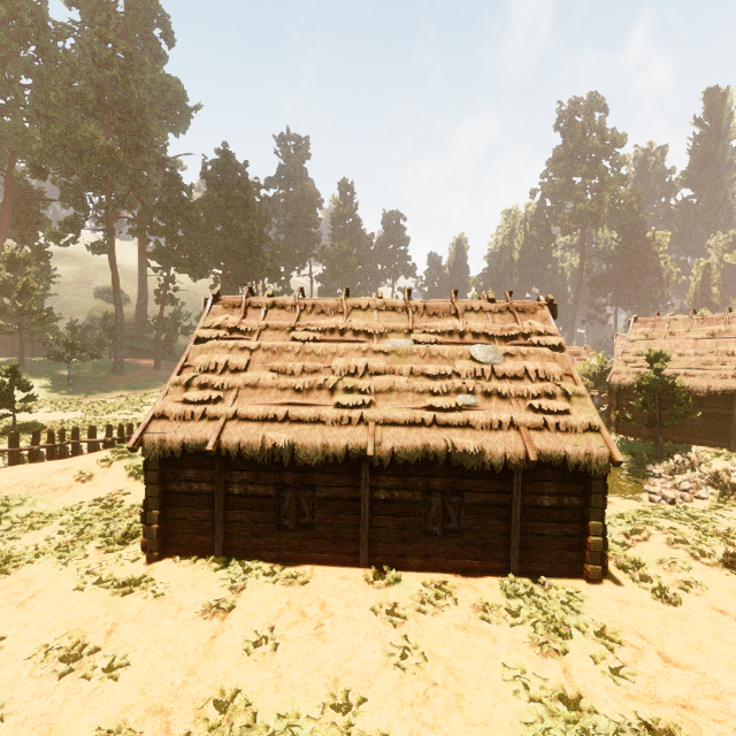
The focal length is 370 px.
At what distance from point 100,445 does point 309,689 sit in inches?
609

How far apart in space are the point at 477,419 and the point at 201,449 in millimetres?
7363

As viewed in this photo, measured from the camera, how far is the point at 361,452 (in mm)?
9539

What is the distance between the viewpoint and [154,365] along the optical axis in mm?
46062

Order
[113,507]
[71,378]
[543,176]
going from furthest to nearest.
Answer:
1. [543,176]
2. [71,378]
3. [113,507]

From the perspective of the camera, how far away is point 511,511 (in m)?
9.77

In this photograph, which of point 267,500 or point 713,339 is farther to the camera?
point 713,339

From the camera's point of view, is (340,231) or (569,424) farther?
(340,231)

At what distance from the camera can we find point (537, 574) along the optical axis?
983cm

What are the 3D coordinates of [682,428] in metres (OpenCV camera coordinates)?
(18.66, 3.58, 21.83)

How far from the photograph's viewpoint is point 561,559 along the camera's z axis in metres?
9.79

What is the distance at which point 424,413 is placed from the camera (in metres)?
9.98

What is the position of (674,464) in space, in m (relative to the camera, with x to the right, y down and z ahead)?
(16.71, 5.24, 20.06)

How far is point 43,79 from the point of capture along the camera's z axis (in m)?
42.5

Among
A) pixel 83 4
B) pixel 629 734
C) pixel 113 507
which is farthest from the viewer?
pixel 83 4

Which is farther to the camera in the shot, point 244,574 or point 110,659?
point 244,574

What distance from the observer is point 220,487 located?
10023mm

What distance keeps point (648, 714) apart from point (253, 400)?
1015 centimetres

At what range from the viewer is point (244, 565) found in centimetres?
975

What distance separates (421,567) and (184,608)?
5.80 m

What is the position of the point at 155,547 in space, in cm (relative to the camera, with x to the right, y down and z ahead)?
(-574, 487, 995)

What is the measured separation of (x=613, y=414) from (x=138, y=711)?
27342 mm

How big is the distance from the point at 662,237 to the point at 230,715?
92.7m
